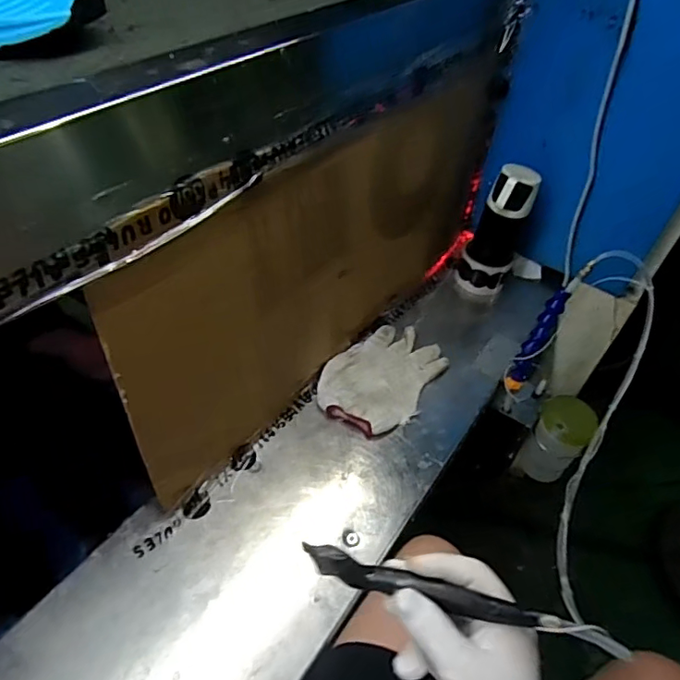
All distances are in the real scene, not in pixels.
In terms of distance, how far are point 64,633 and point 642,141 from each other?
3.005 feet

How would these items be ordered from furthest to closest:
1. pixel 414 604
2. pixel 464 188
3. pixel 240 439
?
pixel 464 188
pixel 240 439
pixel 414 604

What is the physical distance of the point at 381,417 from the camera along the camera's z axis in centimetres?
70.1

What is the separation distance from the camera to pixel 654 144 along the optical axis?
73.3cm

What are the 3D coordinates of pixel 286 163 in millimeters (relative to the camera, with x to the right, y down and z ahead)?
(-48, -159, 479)

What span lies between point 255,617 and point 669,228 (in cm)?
78.7

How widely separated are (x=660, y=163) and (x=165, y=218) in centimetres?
69.9

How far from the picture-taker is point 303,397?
725mm

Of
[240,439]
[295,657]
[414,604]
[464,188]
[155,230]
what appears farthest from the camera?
[464,188]

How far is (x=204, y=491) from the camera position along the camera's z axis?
24.28 inches

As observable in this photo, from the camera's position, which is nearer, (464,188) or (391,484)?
(391,484)

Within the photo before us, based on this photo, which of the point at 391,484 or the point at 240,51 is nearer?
the point at 240,51

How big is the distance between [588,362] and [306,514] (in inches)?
26.91

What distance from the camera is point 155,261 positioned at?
15.77 inches

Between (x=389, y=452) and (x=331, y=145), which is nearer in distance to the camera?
(x=331, y=145)

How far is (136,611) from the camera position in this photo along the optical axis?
532 mm

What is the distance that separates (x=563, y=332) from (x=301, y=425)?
60.3cm

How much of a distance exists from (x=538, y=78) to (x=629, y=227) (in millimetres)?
268

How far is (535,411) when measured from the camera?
2.707ft

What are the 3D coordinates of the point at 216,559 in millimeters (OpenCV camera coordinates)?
(-133, 237, 571)

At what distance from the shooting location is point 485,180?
89.3cm

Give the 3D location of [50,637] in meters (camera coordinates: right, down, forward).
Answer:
(-0.279, 0.287, 0.510)

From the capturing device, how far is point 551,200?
856mm
